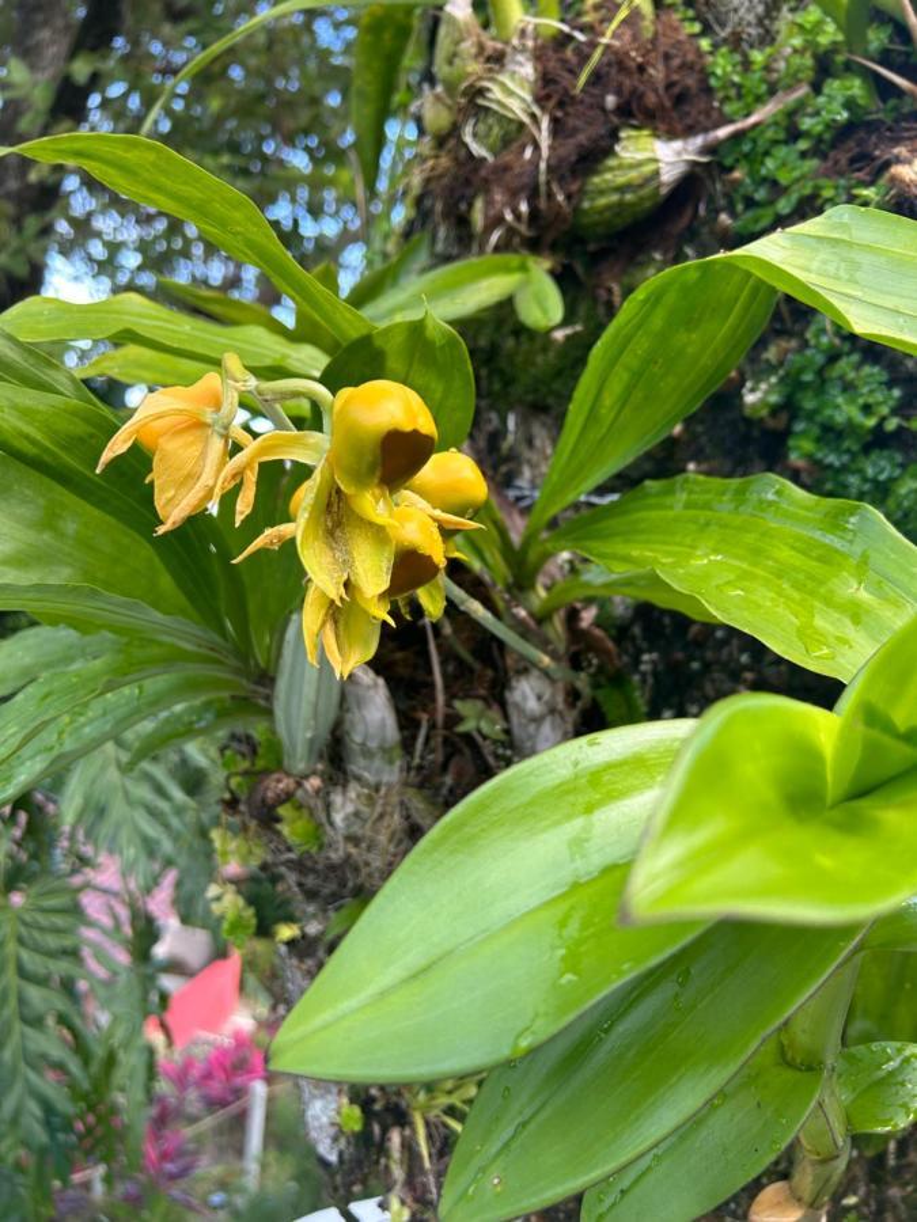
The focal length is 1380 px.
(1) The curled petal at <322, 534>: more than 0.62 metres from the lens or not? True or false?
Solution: false
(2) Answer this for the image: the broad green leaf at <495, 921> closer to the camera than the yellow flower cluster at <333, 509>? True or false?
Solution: true
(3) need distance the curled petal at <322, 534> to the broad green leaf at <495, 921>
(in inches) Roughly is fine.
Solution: Around 5 inches.
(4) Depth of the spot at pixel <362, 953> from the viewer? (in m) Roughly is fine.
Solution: Looks like 0.35 metres.
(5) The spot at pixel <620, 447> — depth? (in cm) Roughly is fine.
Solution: It's 55 centimetres away.
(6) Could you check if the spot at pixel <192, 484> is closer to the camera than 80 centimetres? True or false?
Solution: true
